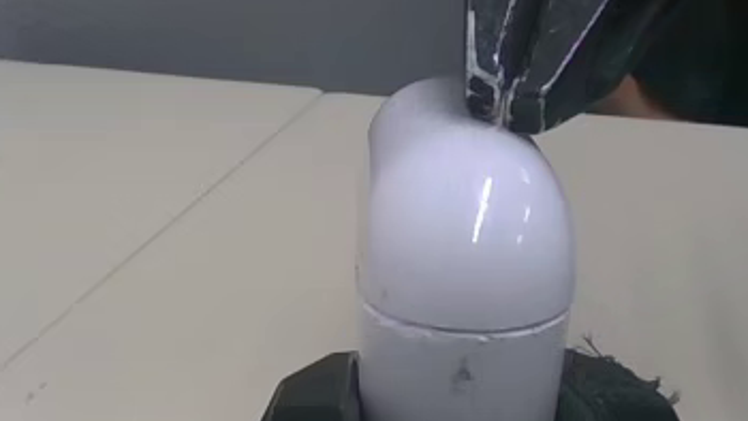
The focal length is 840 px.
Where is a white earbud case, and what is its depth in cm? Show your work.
Location: (464, 338)
Endpoints: (359, 306), (568, 317)
Size in the image = √((568 − 359)² + (317 − 306)²) = 209 px
Physical size ≈ 1.9 cm
Distance from the camera = focal length × physical size / size in the image = 840 × 1.9 / 209 = 7.6 cm
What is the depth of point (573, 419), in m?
0.075
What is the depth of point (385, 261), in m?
0.074
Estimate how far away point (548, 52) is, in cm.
7.8
